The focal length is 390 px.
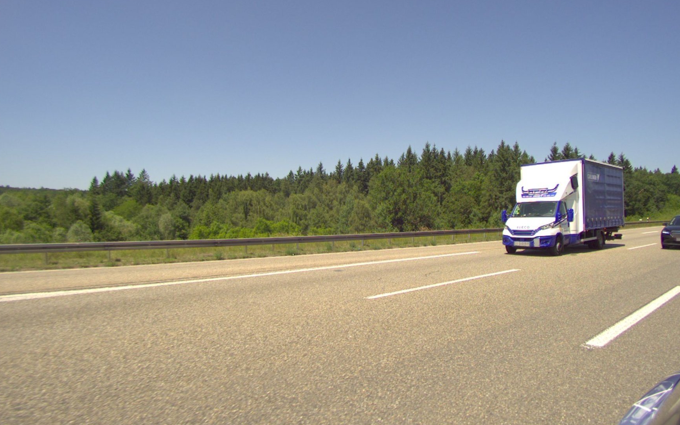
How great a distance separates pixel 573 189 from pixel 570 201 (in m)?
0.49

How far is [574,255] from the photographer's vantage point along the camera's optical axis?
14.6 m

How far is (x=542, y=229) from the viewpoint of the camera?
49.1 feet

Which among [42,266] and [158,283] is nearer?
[158,283]

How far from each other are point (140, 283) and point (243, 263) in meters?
4.70

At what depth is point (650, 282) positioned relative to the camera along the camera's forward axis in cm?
873

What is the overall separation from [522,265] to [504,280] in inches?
131

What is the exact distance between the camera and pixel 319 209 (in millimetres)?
76518

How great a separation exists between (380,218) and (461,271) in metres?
66.2

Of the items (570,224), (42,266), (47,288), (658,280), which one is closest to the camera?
(47,288)

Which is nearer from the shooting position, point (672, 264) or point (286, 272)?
point (286, 272)

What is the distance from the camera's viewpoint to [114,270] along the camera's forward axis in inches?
453

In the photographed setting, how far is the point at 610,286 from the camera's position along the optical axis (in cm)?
821

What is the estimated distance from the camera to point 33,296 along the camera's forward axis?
22.8ft

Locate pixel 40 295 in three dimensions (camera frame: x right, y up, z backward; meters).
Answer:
(-5.50, -1.47, -7.04)

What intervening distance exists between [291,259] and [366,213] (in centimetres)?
6358

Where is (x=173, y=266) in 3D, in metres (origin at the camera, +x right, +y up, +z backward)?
(-5.36, -1.68, -12.41)

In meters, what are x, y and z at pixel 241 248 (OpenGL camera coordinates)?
(-4.56, -1.59, -17.87)

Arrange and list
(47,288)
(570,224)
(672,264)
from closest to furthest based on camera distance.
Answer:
(47,288) → (672,264) → (570,224)

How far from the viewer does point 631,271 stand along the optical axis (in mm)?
10320

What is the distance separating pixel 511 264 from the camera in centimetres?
1185

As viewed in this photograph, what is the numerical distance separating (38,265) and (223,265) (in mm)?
6451

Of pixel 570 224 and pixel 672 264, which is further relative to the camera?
pixel 570 224
